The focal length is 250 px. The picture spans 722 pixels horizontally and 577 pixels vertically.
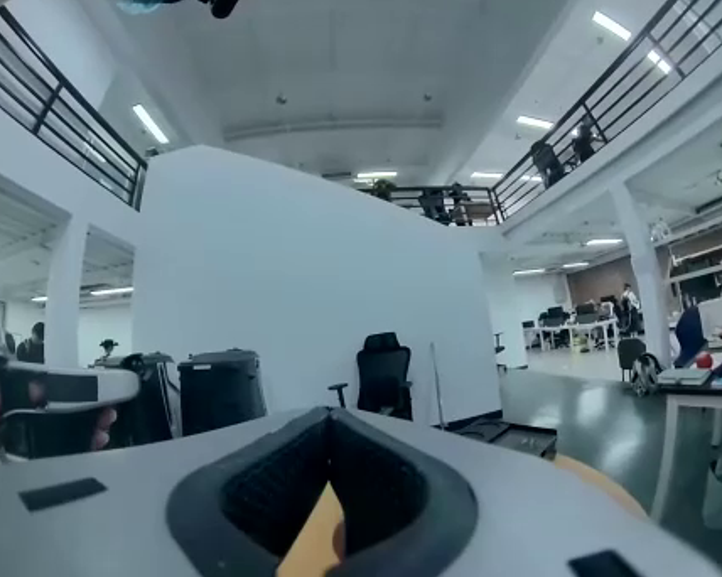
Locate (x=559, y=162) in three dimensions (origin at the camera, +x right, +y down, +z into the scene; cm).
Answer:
(290.9, -178.9, 301.1)

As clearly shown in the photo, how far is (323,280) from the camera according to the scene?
7.567ft

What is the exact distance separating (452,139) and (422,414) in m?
5.146

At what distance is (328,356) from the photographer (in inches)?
86.15

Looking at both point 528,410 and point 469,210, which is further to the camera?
point 469,210

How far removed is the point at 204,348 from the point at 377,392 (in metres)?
1.575

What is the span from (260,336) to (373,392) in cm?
109.2

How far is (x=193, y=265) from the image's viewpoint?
215.5cm

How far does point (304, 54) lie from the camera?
3.150 m

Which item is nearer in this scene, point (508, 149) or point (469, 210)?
point (469, 210)

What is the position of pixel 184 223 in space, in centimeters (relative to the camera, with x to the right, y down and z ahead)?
(-179.8, -66.9, 221.7)

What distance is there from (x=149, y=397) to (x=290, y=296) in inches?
55.94

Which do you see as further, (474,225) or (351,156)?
(351,156)

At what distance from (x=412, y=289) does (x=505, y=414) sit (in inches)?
64.21

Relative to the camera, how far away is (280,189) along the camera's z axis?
2417 mm

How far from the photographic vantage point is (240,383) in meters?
1.522

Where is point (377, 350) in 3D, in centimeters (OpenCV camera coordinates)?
(14.1, 53.0, 216.6)

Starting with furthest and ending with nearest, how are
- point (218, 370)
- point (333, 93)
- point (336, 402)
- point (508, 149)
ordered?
point (508, 149), point (333, 93), point (336, 402), point (218, 370)

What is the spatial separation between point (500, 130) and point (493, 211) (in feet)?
7.067

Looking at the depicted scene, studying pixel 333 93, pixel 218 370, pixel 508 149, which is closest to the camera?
pixel 218 370

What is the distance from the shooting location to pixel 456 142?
4.730m

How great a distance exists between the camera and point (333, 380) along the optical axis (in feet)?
7.077

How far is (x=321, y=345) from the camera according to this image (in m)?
2.200
